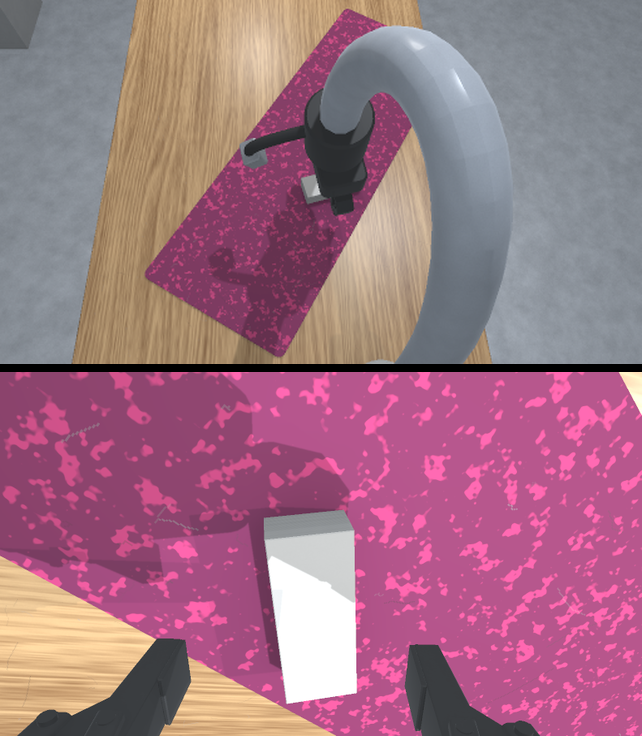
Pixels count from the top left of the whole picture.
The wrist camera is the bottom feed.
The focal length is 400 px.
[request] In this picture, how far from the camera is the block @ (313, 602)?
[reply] ~169 mm
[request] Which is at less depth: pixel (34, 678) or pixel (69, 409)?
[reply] Pixel (69, 409)
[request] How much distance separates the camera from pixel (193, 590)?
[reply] ~184 mm
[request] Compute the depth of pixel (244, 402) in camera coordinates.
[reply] ~150 mm
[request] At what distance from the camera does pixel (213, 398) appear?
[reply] ~148 mm
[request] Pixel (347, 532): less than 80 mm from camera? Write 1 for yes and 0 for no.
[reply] 0
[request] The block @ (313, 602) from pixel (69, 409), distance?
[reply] ~114 mm
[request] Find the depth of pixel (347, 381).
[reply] ~152 mm
